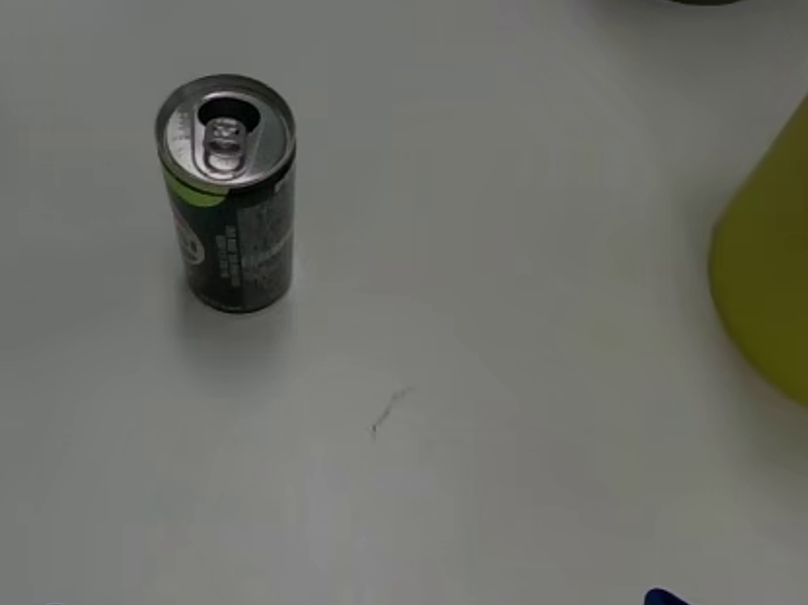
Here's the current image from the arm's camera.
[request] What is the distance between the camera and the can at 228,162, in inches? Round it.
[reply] 11 in
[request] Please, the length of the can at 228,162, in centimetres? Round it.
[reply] 10 cm
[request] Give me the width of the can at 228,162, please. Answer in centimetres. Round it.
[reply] 5 cm
